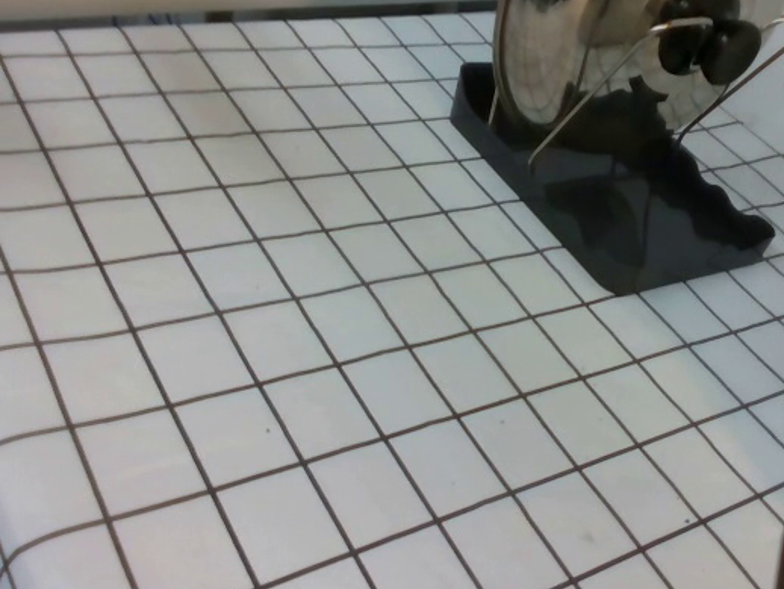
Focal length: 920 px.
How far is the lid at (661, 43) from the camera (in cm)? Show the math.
Actual size ≈ 14.5 cm
Opposite edges: (495, 43), (759, 43)
Size in the image = 759 − 495 = 264 px
Depth = focal length × actual size / size in the image = 920 × 14.5 / 264 = 50.5 cm
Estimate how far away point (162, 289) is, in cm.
44.7
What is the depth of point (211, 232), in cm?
48.8
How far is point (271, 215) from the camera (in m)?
0.51
